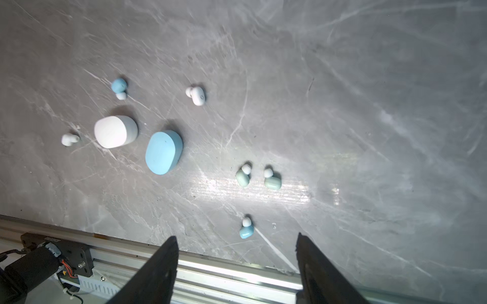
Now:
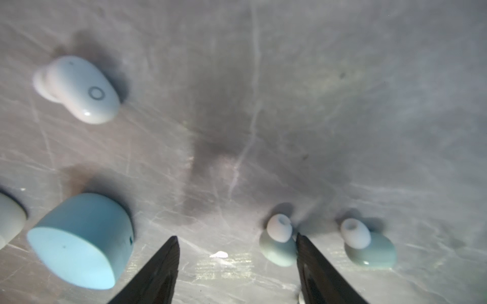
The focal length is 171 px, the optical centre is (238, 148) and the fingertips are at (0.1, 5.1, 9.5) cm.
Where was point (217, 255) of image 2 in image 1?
[211, 181]
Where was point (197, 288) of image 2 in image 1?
[192, 207]
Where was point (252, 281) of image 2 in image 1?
[222, 206]
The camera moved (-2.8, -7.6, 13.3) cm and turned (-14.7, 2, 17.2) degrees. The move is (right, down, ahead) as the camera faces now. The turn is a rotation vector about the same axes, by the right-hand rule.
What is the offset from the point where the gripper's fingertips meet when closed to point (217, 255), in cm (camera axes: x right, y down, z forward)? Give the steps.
In image 1: (211, 181)
Lens distortion: small
Corrected for the turn = (211, 181) rotated by (14.7, -2, -17.2) degrees = (210, 145)
Shift in y = 145 - 255 = -110 px
Pixels from centre = 145 - 148 = -3 px
Depth = (focal length * move down - pixels from centre * move ahead) / shift = (171 * (-7.6) - (-3) * 13.3) / (-110) = (-1299.6 - (-39.9)) / (-110) = -1259.7 / (-110) = 11.5 cm
Right of the camera: about -1.4 cm
Down from the camera: about 6.7 cm
Offset = (right, down, depth) - fingertips = (-1.4, 6.7, 11.5) - (0.1, 5.1, 9.5) = (-1.5, 1.6, 2.0) cm
Between the fingers? no
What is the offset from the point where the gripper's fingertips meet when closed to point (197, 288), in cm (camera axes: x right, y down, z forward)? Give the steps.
In image 1: (192, 207)
Lens distortion: small
Corrected for the turn = (192, 207) rotated by (14.7, -2, -17.2) degrees = (201, 173)
Shift in y = 173 - 288 = -115 px
Pixels from centre = 173 - 148 = 25 px
Depth = (focal length * move down - pixels from centre * move ahead) / shift = (171 * (-7.6) - 25 * 13.3) / (-115) = (-1299.6 - 332.5) / (-115) = -1632.1 / (-115) = 14.2 cm
Right of the camera: about -3.4 cm
Down from the camera: about 10.9 cm
Offset = (right, down, depth) - fingertips = (-3.4, 10.9, 14.2) - (0.1, 5.1, 9.5) = (-3.5, 5.8, 4.7) cm
Between the fingers? no
